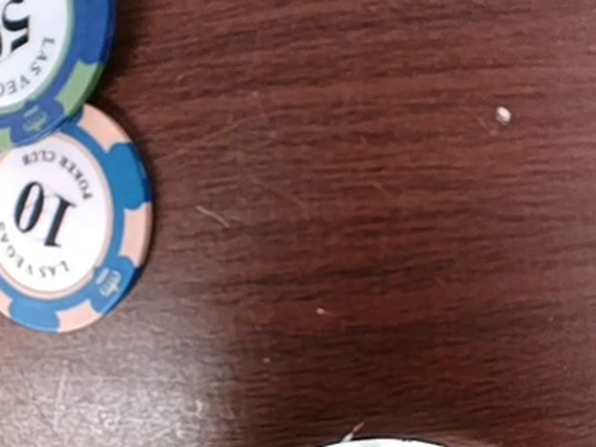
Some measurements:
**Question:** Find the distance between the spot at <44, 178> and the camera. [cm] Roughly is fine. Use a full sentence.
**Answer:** The distance from the camera to the spot at <44, 178> is 8 cm.

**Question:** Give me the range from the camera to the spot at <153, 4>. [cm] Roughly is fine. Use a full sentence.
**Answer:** The z-distance from the camera to the spot at <153, 4> is 8 cm.

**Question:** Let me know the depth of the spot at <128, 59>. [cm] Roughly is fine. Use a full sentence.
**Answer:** The distance between the lens and the spot at <128, 59> is 8 cm.

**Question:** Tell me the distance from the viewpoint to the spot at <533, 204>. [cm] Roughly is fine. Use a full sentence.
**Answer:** In camera coordinates, the spot at <533, 204> has a depth of 8 cm.

